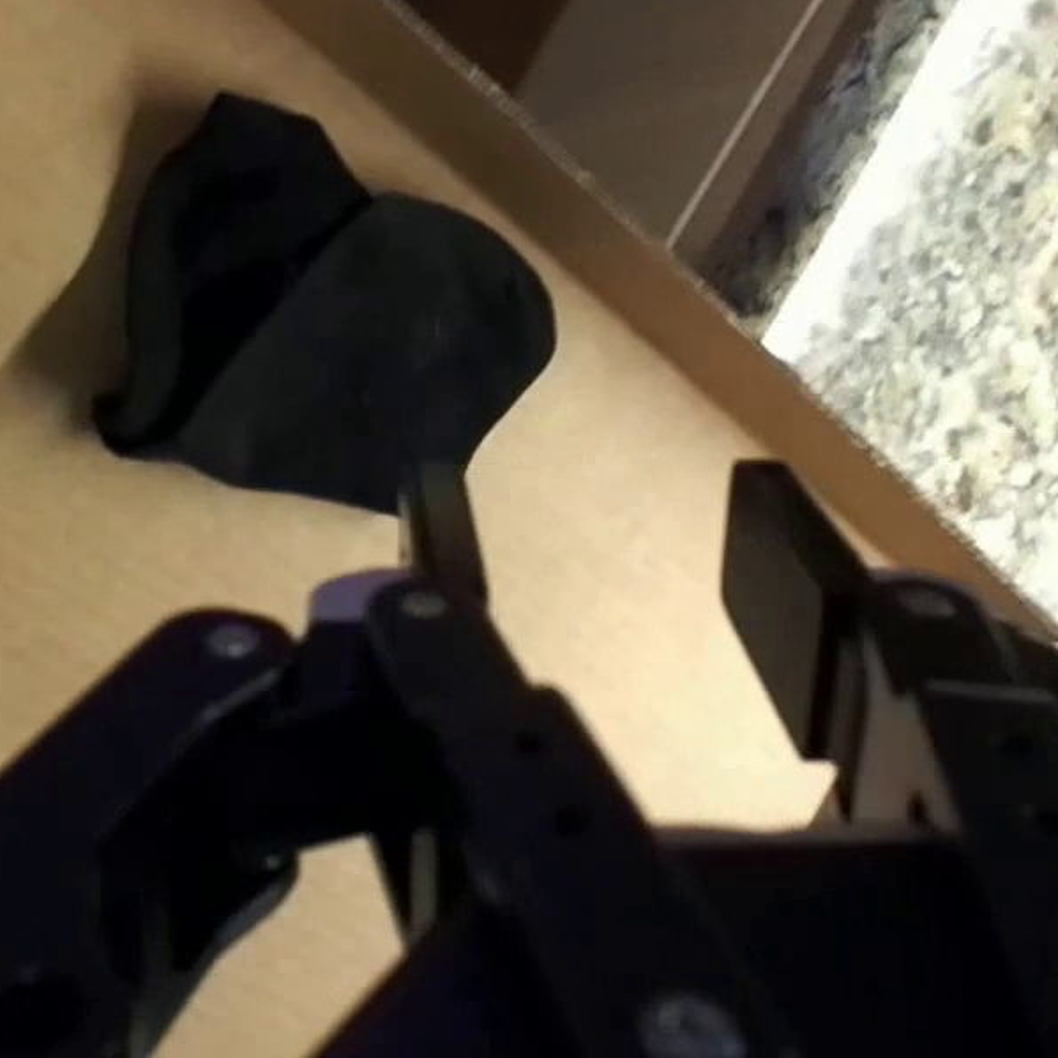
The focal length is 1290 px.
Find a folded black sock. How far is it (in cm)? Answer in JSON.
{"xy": [371, 334], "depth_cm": 34.0}
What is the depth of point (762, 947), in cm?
8.6
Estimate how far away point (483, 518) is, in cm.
38.2
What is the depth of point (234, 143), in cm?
32.6
